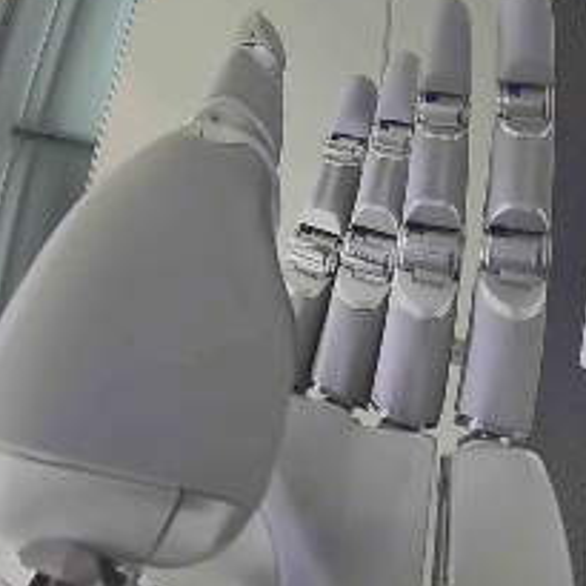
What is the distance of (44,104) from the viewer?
63.65 inches

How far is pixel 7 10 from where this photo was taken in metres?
1.34

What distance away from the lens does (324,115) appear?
0.96 m

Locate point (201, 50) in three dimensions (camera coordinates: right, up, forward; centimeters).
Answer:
(-26.8, 57.7, 101.9)

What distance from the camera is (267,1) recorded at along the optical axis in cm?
97.2

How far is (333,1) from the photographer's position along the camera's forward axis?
940 mm

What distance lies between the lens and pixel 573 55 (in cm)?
28.0

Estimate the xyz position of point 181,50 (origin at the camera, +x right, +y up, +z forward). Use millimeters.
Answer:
(-336, 588, 1030)

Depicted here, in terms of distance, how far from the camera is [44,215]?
1657mm

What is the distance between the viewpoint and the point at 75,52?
61.46 inches

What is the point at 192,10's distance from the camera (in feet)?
3.34

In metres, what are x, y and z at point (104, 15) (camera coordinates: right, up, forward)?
(-0.927, 1.072, 1.515)
